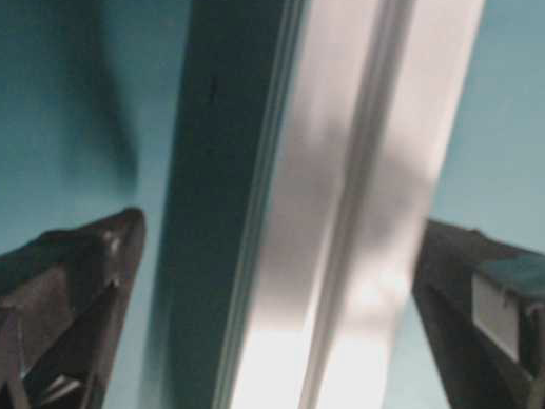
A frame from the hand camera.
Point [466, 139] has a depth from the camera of 0.193 m.
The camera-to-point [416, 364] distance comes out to 0.211 m.
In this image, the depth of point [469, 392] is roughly 0.129 m.
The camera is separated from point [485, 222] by 0.201 m.
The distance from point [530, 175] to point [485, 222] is 0.019 m.
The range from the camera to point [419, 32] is 0.117 m.
